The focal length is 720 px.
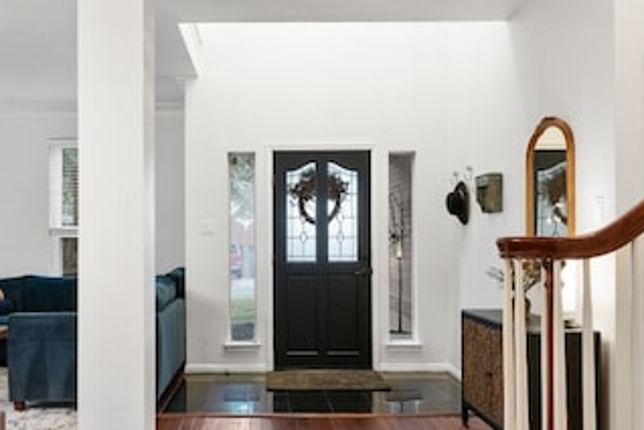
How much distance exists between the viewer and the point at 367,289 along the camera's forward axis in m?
6.61

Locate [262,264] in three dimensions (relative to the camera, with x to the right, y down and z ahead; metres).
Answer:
(-0.55, 0.45, 6.49)

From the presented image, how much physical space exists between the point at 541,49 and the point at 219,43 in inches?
119

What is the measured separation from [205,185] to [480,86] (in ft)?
8.17

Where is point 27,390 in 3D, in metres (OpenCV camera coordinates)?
(-2.04, 1.21, 4.79)

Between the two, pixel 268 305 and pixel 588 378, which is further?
pixel 268 305

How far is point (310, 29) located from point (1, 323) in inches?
150

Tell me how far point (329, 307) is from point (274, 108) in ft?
6.12

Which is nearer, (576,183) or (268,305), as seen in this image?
(576,183)

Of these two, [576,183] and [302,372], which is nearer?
[576,183]

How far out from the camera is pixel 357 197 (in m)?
6.64

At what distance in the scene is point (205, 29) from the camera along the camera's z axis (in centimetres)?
638

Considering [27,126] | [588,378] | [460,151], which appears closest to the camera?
[588,378]

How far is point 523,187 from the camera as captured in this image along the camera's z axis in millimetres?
4669

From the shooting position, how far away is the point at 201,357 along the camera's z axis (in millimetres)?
6391

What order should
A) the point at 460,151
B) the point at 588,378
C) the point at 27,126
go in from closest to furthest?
the point at 588,378
the point at 460,151
the point at 27,126

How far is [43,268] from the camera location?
748 centimetres

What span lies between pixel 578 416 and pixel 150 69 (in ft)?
9.02

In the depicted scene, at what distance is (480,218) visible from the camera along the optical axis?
18.7ft

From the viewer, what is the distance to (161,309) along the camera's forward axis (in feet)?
17.0

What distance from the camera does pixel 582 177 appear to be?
152 inches

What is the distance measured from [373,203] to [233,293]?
4.94 feet

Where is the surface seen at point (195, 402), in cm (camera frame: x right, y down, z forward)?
(-93, 137, 517)
